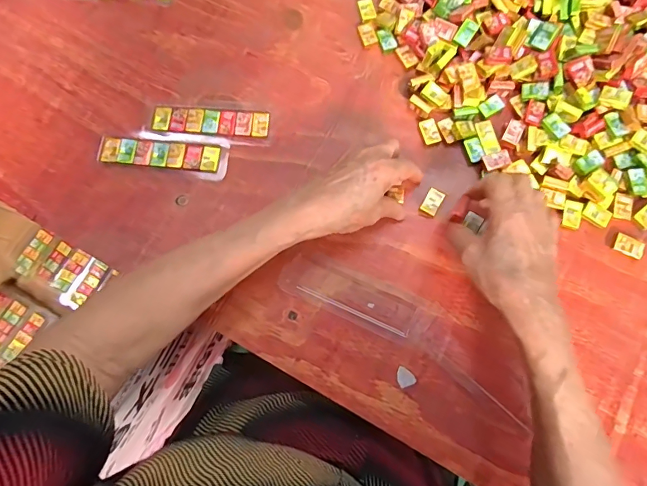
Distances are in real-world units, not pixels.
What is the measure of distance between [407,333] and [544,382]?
125mm

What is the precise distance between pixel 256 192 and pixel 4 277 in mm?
597

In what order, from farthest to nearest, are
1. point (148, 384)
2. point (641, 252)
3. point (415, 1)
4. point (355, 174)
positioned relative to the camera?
point (148, 384) → point (415, 1) → point (641, 252) → point (355, 174)

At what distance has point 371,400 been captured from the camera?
39.0 centimetres

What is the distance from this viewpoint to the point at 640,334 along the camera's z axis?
38.9 cm

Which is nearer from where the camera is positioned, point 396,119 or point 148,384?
point 396,119

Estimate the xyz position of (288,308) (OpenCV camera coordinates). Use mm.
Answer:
(-33, 61, 404)

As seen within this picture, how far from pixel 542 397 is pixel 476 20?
35.6 cm

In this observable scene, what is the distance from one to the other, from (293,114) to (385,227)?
0.153 m

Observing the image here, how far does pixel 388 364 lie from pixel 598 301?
207 millimetres

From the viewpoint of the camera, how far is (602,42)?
39.8cm

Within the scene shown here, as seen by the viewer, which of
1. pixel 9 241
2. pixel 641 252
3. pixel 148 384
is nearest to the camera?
pixel 641 252

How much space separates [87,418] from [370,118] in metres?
0.349

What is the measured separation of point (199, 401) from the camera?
0.491 metres

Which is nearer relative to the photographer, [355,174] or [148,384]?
[355,174]

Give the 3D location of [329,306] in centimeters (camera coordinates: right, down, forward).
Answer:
(0.6, 5.9, 40.2)

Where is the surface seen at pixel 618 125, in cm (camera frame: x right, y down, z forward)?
(28.9, -11.5, 39.9)

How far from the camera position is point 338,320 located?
39.9cm

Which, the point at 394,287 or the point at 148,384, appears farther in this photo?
the point at 148,384

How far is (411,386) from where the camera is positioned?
0.391 meters

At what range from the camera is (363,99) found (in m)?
0.439

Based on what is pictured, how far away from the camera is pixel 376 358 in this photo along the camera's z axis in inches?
15.59

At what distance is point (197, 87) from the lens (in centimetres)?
45.1
